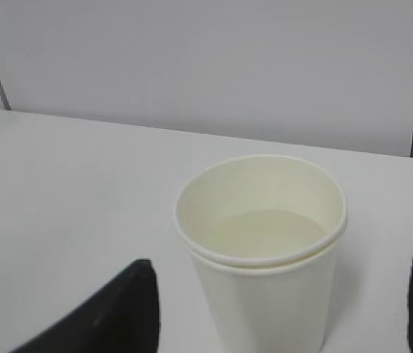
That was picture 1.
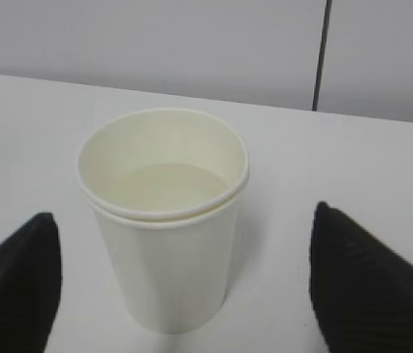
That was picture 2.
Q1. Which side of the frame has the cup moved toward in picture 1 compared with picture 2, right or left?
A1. Right.

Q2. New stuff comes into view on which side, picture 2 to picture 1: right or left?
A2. Left.

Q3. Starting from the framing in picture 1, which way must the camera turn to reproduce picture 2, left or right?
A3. Right.

